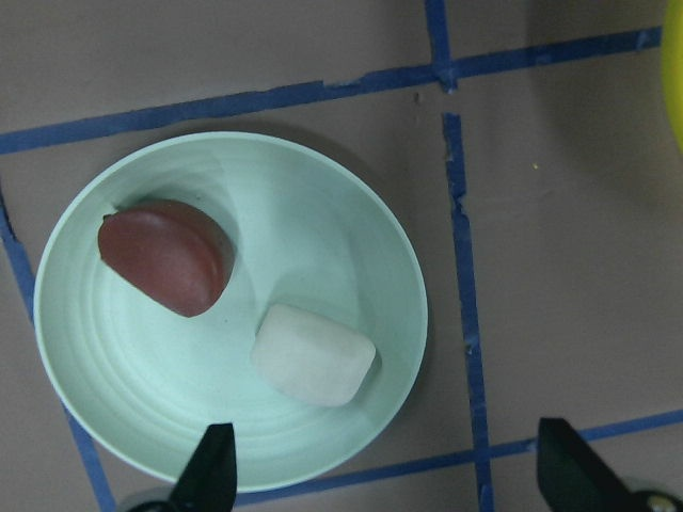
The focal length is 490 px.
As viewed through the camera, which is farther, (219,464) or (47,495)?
(47,495)

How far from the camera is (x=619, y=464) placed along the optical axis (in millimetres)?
335

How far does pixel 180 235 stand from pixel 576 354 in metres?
0.24

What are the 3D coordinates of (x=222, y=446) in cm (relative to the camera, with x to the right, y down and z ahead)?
(-3.3, 5.1, 13.3)

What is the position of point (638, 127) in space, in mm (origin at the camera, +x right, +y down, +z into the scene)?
(161, -71, 270)

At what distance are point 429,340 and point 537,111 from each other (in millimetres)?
142

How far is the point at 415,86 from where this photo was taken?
0.26 metres

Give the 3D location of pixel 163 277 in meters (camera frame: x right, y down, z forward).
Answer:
(-0.085, 0.009, 0.233)

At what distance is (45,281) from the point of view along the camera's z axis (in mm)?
244

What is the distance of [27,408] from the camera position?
290mm

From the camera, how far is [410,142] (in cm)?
26.3

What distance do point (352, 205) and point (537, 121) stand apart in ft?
0.36

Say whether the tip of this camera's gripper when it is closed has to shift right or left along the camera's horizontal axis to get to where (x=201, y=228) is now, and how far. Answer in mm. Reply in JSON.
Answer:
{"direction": "left", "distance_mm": 82}

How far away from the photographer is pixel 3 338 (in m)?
0.28

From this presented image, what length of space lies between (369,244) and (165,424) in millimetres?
159

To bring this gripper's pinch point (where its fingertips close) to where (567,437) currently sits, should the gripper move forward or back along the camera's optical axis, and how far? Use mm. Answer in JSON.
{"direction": "back", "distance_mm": 29}

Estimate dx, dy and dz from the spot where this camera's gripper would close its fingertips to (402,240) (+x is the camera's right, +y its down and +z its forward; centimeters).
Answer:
(1.7, -6.6, 8.9)

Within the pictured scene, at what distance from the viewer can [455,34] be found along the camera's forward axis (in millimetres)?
250

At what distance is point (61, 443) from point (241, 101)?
0.23m

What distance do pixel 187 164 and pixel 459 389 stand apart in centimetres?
20.7

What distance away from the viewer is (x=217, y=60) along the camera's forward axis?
0.24 m

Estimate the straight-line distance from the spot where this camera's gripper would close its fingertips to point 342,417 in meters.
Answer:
0.14

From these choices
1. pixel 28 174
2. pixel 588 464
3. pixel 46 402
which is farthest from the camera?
pixel 46 402

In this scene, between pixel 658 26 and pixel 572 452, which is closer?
pixel 572 452

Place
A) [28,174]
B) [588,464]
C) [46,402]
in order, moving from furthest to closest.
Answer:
[46,402] → [28,174] → [588,464]

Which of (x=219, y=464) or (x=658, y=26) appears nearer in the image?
(x=219, y=464)

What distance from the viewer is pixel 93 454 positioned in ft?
0.99
